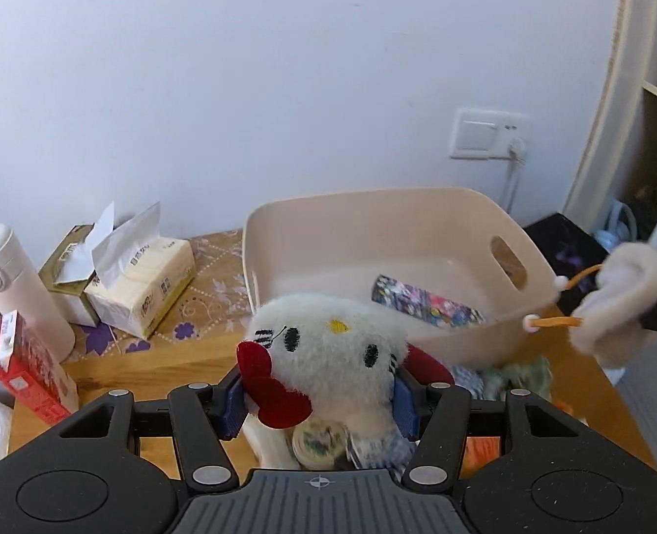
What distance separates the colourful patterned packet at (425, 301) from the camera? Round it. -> Approximately 42 centimeters.
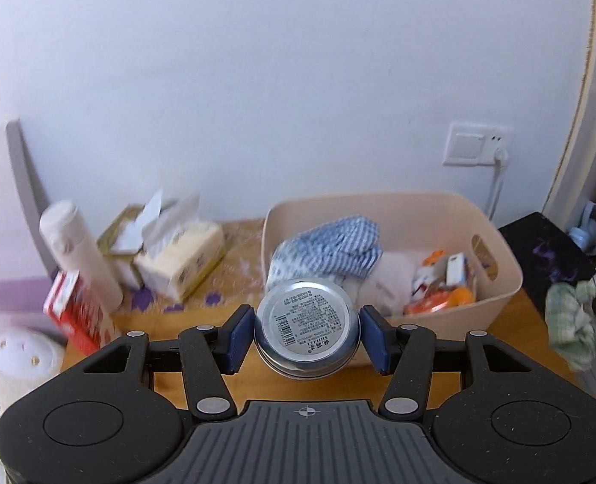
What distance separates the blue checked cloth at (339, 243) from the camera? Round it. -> Approximately 33 centimeters.
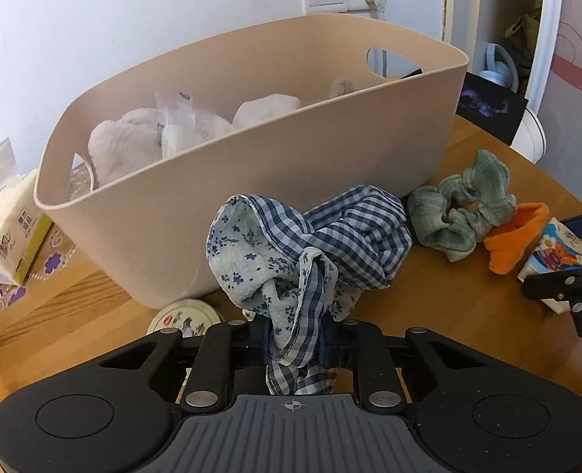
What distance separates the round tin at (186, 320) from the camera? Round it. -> Approximately 18 centimeters.
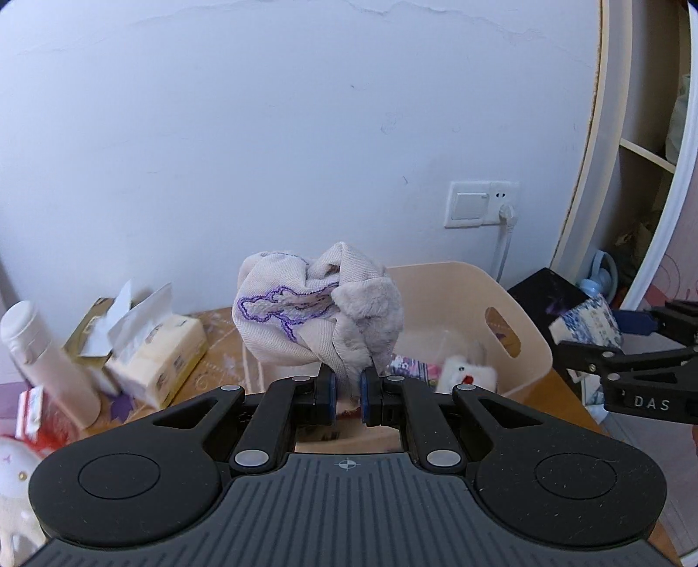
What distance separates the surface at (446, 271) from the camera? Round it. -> Approximately 41 centimeters.
